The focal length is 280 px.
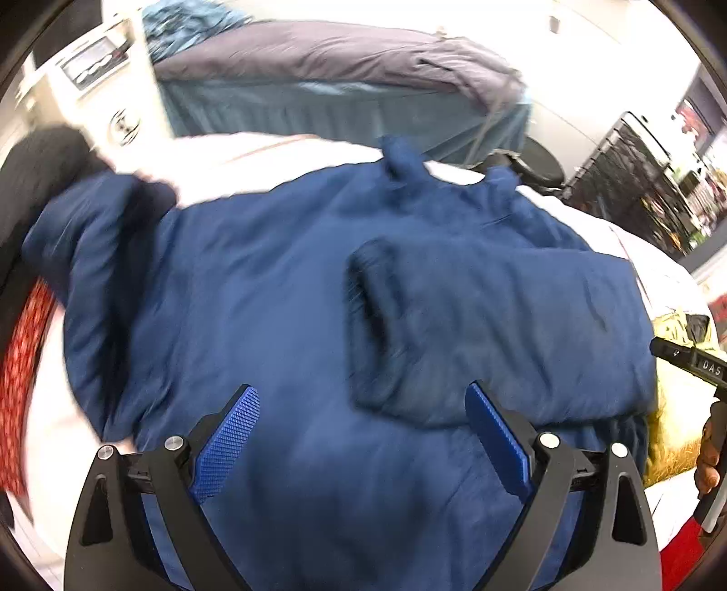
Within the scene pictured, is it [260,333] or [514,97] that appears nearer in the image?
[260,333]

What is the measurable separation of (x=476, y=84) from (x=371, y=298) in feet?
2.38

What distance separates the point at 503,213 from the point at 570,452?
300mm

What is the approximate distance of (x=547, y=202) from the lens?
1.296ft

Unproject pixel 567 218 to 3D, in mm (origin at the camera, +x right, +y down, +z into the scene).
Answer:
(368, -152, 388)

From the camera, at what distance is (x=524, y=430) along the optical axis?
72mm

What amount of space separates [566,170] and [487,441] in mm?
1722

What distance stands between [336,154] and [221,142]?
0.619ft

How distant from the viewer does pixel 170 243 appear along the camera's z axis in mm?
201

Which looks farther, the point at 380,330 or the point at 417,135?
the point at 417,135

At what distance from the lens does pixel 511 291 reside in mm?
215

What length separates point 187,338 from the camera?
0.18 meters

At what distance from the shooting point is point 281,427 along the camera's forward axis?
0.18 metres

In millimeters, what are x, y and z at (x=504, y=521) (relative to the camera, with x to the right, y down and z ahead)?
(127, 199, 168)

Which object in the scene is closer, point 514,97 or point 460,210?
point 460,210

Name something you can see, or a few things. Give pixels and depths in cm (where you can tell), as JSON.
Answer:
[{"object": "large navy jacket", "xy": [255, 309], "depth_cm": 20.7}, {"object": "white machine", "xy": [96, 91]}]

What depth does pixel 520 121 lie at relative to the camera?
2.190 feet

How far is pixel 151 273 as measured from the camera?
190 mm
